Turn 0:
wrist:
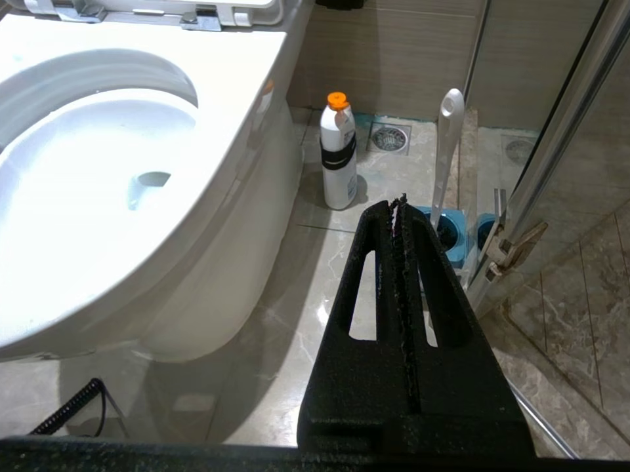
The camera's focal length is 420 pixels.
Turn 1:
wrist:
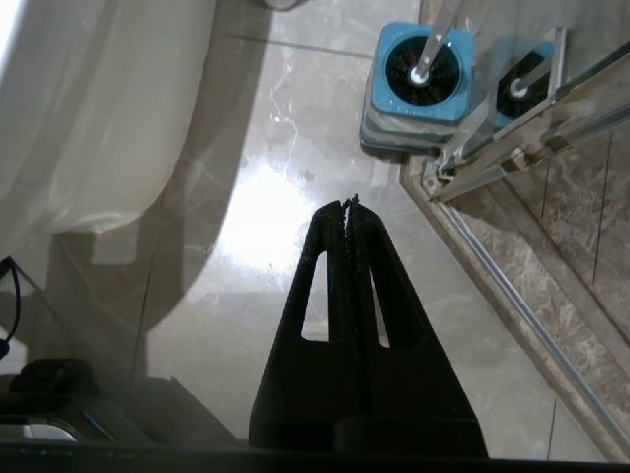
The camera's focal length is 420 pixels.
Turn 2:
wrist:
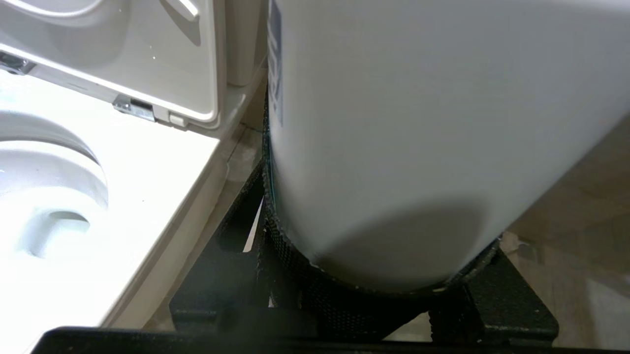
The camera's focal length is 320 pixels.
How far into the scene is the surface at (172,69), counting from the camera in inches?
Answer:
14.4 in
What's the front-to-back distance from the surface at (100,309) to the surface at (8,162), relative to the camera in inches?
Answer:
4.8 in
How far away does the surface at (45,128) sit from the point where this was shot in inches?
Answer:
16.6 in
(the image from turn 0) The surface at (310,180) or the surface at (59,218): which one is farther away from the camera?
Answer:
the surface at (310,180)
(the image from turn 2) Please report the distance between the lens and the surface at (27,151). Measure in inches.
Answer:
17.6 in
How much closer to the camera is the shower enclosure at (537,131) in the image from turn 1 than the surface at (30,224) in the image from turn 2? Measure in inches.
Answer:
7.4 in
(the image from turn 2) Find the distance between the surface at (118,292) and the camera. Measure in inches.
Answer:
13.2 in
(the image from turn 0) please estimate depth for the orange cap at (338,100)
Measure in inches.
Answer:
27.6 in
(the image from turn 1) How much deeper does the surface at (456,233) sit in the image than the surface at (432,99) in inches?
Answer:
4.5 in
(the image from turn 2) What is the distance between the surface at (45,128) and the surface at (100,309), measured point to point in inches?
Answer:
10.4 in
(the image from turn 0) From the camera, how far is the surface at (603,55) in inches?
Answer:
10.6 in
